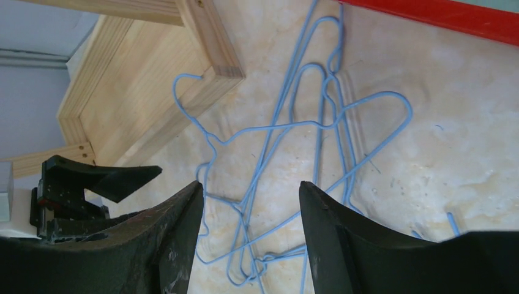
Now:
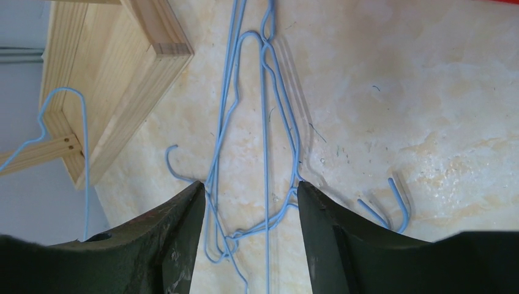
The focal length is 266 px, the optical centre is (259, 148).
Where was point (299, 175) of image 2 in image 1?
[350, 203]
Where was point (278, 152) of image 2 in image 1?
[326, 178]
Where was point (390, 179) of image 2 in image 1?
[449, 213]
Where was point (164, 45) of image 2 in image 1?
[222, 68]
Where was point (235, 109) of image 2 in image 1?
[286, 133]
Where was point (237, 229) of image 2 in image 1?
[267, 253]
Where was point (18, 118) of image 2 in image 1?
[34, 121]
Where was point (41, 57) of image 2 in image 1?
[66, 64]
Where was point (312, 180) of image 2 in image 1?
[360, 208]
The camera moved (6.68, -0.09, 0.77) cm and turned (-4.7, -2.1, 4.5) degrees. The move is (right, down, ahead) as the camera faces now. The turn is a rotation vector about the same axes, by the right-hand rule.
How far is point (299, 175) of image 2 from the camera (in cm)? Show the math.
Match in image 1: (350, 203)
Lens distortion: small
Corrected for the turn = (350, 203) rotated by (4.7, 2.1, -4.5) degrees = (363, 174)
Shift in x = 363 - 299 = 64 px
Pixels from centre = 363 - 259 = 104 px
Depth = (focal length * move right - pixels from centre * move ahead) / shift = (266 * 6.68 - 104 * 0.77) / 64 = (1776.88 - 80.08) / 64 = 1696.8 / 64 = 26.5 cm
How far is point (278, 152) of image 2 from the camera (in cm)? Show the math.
Match in image 1: (326, 178)
Lens distortion: small
Corrected for the turn = (326, 178) rotated by (4.7, 2.1, -4.5) degrees = (337, 151)
Shift in x = 337 - 278 = 59 px
Pixels from centre = 337 - 259 = 78 px
Depth = (focal length * move right - pixels from centre * move ahead) / shift = (266 * 6.68 - 78 * 0.77) / 59 = (1776.88 - 60.06) / 59 = 1716.82 / 59 = 29.1 cm
